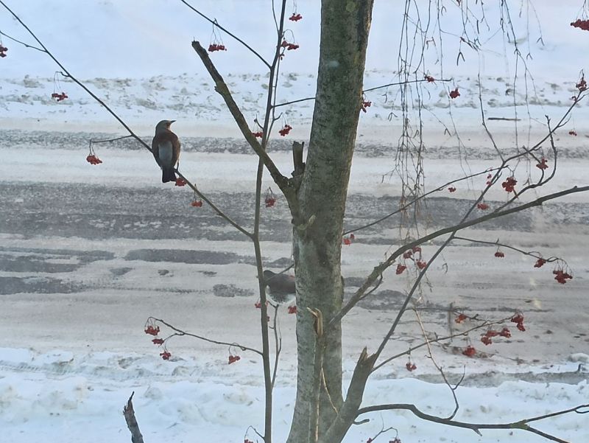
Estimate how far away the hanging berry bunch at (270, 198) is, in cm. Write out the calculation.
Edge pixels: (270, 187), (270, 207)
True size ≈ 11.8 cm
Size in the image = 207 − 187 = 20 px
Focal length ≈ 610 px
Distance = focal length × true size ÷ size in the image = 610 × 11.8 ÷ 20 = 359.9 cm
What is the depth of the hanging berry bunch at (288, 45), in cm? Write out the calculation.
Edge pixels: (279, 56), (298, 44)
True size ≈ 11.8 cm
Size in the image = √((298 − 279)² + (56 − 44)²) = 22 px
Distance = focal length × true size ÷ size in the image = 610 × 11.8 ÷ 22 = 327.2 cm
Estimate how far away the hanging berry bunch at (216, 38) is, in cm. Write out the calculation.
Edge pixels: (213, 19), (217, 51)
True size ≈ 20.2 cm
Size in the image = √((217 − 213)² + (51 − 19)²) = 32 px
Distance = focal length × true size ÷ size in the image = 610 × 20.2 ÷ 32 = 385.1 cm
